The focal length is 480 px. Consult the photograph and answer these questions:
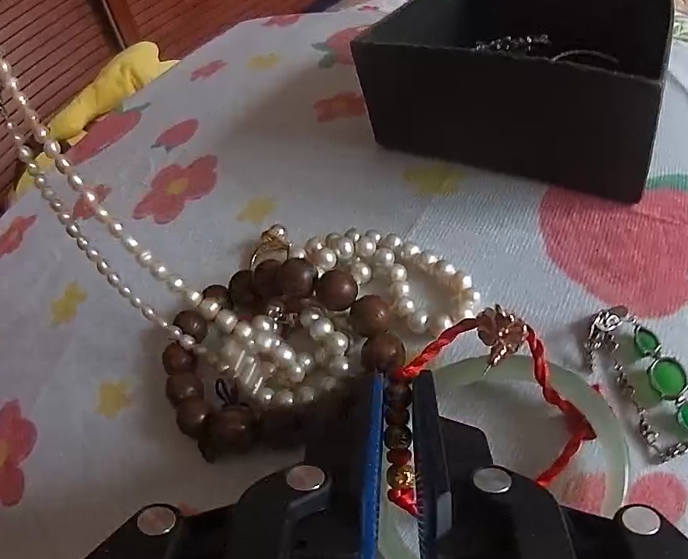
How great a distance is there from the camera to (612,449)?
0.111 meters

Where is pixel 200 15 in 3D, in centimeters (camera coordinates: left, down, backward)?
(33.1, -57.3, -90.9)

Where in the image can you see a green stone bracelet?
[657,381]

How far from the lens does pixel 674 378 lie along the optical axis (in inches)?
4.48

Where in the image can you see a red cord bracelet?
[556,404]

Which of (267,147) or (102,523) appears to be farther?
(267,147)

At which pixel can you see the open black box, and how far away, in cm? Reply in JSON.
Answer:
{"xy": [517, 94], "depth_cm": 15.9}

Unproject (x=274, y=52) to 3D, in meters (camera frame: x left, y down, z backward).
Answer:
(0.060, -0.183, -0.356)

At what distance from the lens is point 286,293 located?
6.25 inches

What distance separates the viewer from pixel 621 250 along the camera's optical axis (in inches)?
6.03

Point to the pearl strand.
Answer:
(83, 238)

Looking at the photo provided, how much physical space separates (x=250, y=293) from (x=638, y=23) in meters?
0.239

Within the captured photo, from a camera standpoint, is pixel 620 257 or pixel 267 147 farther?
pixel 267 147

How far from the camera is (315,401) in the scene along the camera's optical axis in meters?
0.142

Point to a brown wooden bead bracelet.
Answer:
[214, 420]

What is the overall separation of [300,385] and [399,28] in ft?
0.556

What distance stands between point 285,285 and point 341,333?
24 mm

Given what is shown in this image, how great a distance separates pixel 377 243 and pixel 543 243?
0.204 feet

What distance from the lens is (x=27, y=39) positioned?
0.649 metres

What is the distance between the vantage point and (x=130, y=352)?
18.5 cm

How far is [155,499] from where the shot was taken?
0.140 metres

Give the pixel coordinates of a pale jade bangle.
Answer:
(614, 443)
